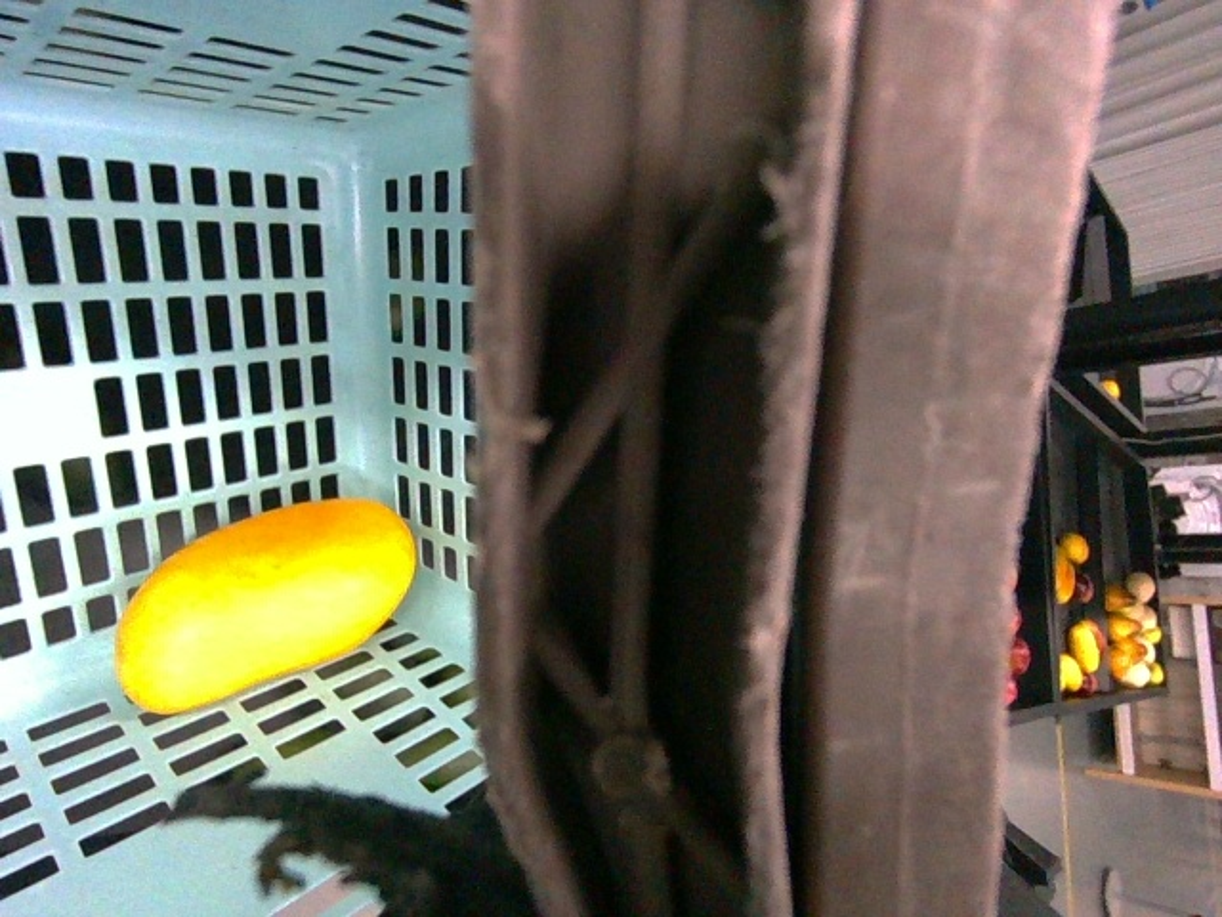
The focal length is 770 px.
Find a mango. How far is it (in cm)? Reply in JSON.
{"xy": [270, 602], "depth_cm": 28.5}
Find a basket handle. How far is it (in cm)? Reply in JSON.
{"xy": [432, 226], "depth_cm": 29.2}
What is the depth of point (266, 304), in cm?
30.8
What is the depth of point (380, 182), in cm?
31.0
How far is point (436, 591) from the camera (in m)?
0.34
